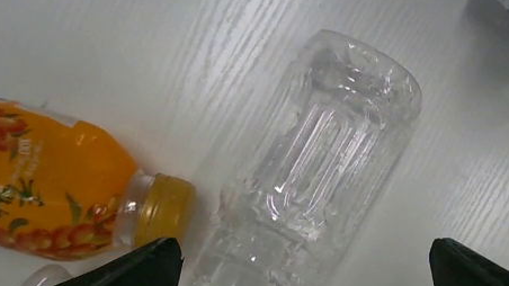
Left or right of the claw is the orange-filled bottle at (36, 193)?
left

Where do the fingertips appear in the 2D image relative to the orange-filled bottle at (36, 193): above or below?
below

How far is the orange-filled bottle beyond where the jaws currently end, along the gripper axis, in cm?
3.2 cm

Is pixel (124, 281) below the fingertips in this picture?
yes

